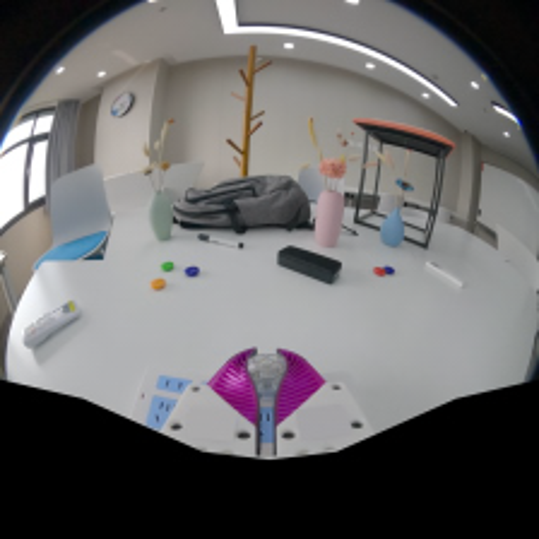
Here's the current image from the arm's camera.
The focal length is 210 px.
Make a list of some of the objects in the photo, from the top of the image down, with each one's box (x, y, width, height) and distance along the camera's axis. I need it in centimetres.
1. black metal rack: [354, 118, 101, 130]; 55.6 cm
2. blue and white chair: [298, 166, 27, 36]; 159.5 cm
3. gray backpack: [173, 176, 137, 57]; 61.6 cm
4. pink vase: [315, 190, 29, 58]; 52.4 cm
5. green vase: [149, 192, 24, 49]; 51.8 cm
6. blue vase: [380, 207, 24, 41]; 60.0 cm
7. black case: [277, 245, 65, 39]; 40.4 cm
8. small round magnet: [152, 279, 14, 12]; 35.0 cm

